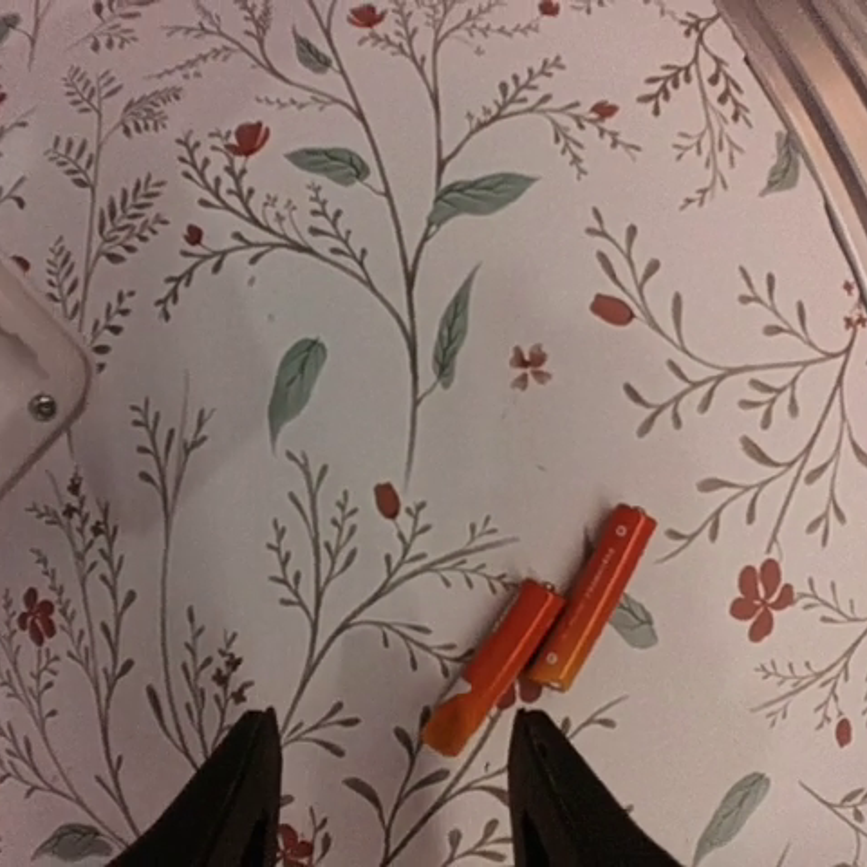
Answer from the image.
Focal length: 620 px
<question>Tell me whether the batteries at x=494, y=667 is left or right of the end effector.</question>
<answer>Right</answer>
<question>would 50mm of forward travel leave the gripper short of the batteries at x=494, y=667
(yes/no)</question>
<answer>No</answer>
